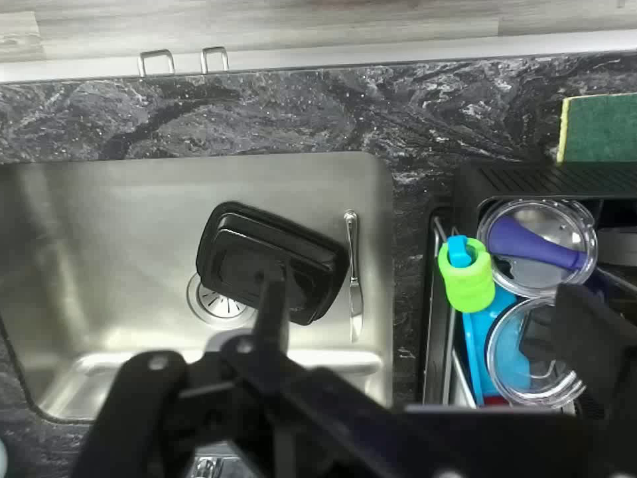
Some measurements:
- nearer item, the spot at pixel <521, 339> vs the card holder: No card holder in this image.
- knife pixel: <355, 279>
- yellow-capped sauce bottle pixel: Not in this picture.
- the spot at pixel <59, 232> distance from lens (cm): 76.0
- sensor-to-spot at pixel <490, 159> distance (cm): 52.5
